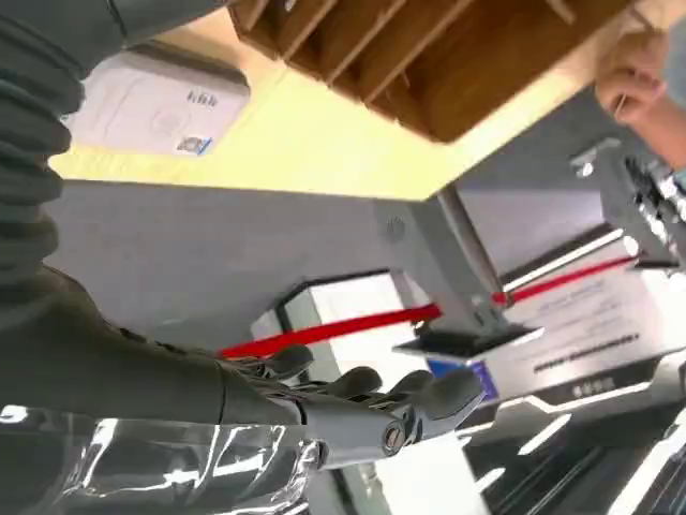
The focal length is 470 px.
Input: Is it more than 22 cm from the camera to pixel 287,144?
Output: Yes
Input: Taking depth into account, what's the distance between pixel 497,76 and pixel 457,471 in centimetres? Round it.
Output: 337
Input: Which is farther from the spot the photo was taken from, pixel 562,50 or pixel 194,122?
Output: pixel 194,122
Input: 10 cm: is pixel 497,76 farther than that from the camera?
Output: Yes
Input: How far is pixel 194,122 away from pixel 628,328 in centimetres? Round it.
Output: 526
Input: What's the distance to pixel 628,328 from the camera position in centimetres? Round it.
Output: 456
